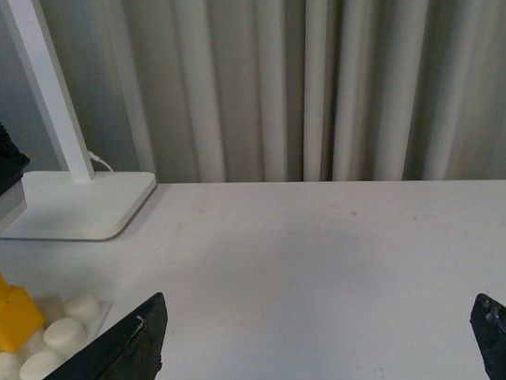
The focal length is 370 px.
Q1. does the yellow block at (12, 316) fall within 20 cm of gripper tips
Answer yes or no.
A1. no

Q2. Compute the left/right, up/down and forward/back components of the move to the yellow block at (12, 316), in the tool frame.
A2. 20.8 cm to the left / 13.0 cm down / 12.4 cm forward

